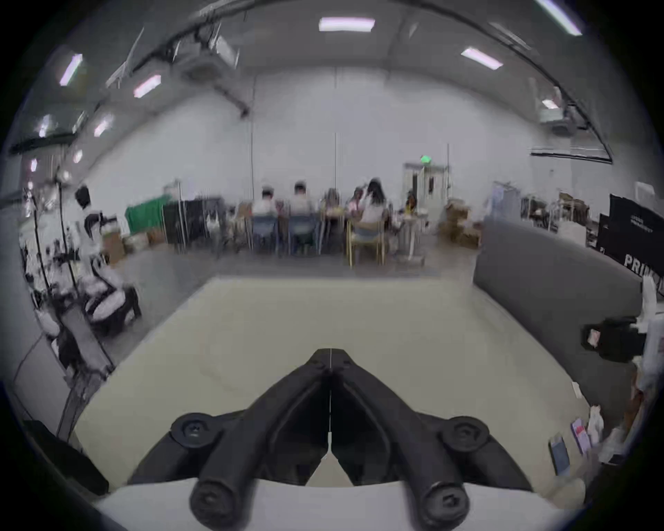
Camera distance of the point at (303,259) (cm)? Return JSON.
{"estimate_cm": 353.2}
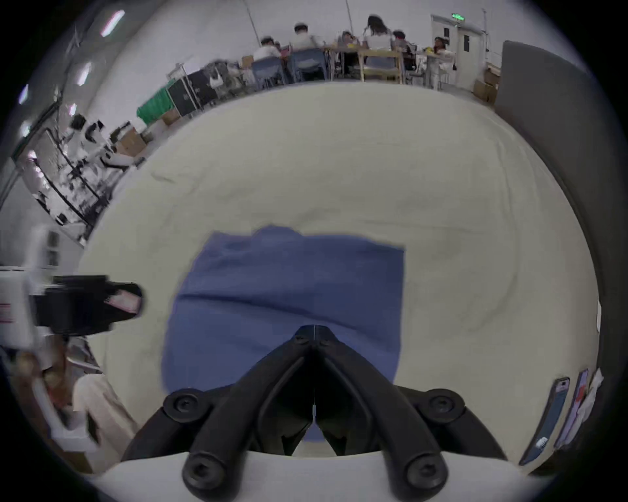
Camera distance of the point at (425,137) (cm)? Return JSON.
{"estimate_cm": 31.6}
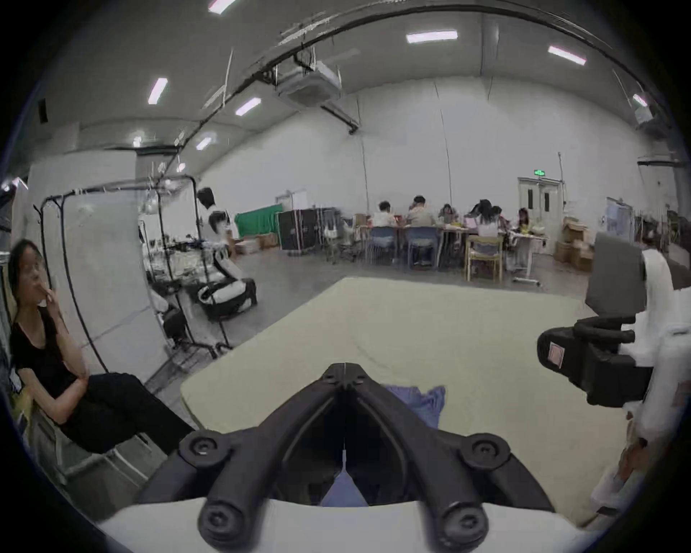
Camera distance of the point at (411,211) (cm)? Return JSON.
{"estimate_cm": 319.5}
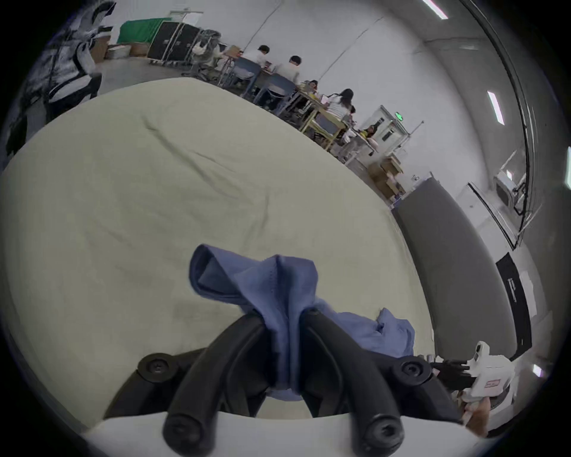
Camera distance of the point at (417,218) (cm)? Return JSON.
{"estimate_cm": 105.6}
